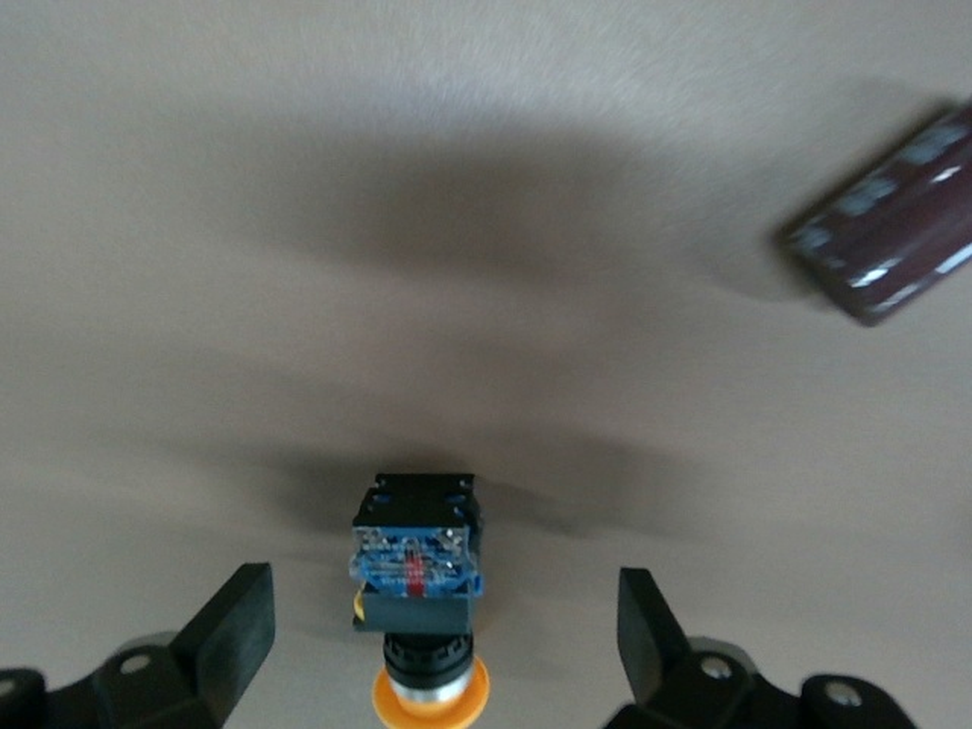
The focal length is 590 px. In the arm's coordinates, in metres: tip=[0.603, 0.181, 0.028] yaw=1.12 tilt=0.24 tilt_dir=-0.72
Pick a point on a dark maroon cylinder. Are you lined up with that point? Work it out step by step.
Dark maroon cylinder: pixel (896, 234)
Going straight down, the gripper lands at: (453, 568)
Offset right in the image ≈ 0.103 m
Offset up in the image ≈ 0.094 m
Image right, in the arm's axes = (cos(yaw), sin(yaw)) = (cos(1.12), sin(1.12)) = (0.436, 0.900)
Image up, in the arm's axes = (-sin(yaw), cos(yaw)) = (-0.900, 0.436)
Move = offset right · image right + offset up · image up = 0.103 · (0.436, 0.900) + 0.094 · (-0.900, 0.436) = (-0.040, 0.134) m
Target = tip + move = (0.603, 0.181) + (-0.040, 0.134) = (0.563, 0.315) m
Length of the move = √((-0.040)² + 0.134²) = 0.140 m
Lined up (within 0.02 m)? 0.140 ≥ 0.02, so no
